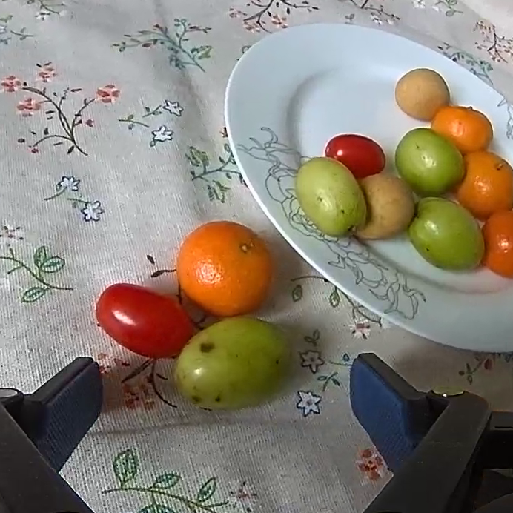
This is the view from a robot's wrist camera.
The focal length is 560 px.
Viewing this image upside down (turned, not mirrored), which side of the red cherry tomato located at <144, 321> is the green fruit located at <235, 364> on, left or right? Left.
If this photo were flipped vertically, which side of the red cherry tomato located at <144, 321> would the green fruit located at <235, 364> appear on, left or right? Right.
